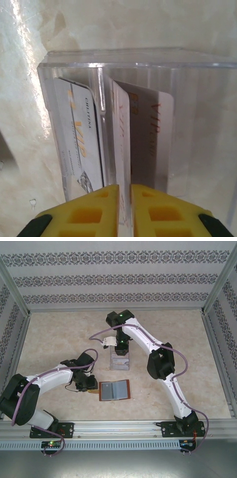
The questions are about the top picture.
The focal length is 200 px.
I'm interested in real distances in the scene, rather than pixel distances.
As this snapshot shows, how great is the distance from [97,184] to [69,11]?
4.48 inches

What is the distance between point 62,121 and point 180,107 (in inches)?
3.46

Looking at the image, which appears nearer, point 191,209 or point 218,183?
point 191,209

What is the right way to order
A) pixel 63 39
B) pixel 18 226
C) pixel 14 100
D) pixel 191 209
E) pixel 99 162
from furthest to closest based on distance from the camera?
pixel 18 226
pixel 14 100
pixel 63 39
pixel 99 162
pixel 191 209

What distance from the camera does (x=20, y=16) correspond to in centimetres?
13.2

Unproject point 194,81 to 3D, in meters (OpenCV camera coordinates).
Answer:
(0.054, -0.026, 0.135)

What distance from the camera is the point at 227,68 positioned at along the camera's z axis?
129 mm

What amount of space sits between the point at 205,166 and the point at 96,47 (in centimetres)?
12.9

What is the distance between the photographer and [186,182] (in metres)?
0.170

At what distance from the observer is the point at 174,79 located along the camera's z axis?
0.446 ft

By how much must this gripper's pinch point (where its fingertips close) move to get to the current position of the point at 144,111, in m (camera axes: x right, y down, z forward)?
(0.009, -0.040, 0.002)

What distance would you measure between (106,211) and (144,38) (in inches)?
4.22

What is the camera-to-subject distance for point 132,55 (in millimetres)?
132

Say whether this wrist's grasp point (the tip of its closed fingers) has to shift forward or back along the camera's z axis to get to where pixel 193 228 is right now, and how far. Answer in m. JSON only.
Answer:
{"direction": "back", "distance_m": 0.037}

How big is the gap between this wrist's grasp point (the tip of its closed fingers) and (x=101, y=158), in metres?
0.027

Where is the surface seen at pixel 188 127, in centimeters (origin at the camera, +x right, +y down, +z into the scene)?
(5.5, 0.7, 14.9)

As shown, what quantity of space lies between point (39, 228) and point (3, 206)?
195 millimetres

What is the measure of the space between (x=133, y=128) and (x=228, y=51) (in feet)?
0.272

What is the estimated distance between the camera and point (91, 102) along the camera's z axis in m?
0.100

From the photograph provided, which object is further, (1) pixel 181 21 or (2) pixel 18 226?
(2) pixel 18 226

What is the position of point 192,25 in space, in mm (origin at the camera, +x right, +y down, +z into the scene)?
(47, -59, 121)

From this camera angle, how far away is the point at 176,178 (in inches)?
6.65

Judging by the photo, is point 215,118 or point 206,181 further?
point 206,181

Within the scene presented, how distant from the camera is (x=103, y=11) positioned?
0.410 ft

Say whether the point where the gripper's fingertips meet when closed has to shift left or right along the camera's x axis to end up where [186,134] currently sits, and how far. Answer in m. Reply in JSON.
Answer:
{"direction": "right", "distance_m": 0.050}

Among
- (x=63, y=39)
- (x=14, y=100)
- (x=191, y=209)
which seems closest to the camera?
(x=191, y=209)

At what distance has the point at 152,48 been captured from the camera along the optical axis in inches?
5.11
